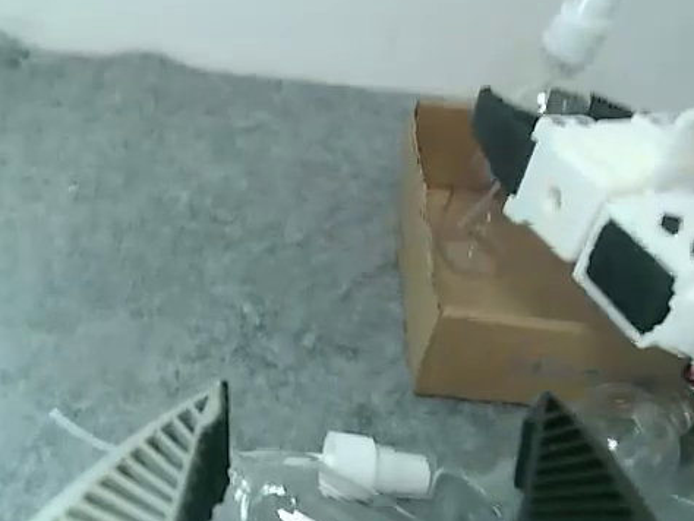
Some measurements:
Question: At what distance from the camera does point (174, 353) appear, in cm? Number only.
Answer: 27.6

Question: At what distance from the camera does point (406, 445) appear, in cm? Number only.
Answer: 26.0

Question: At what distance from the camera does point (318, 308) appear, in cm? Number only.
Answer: 30.2

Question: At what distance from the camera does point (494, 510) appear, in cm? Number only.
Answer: 24.7

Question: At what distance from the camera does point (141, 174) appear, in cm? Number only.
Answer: 35.0

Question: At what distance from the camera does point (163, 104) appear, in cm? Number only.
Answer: 39.3

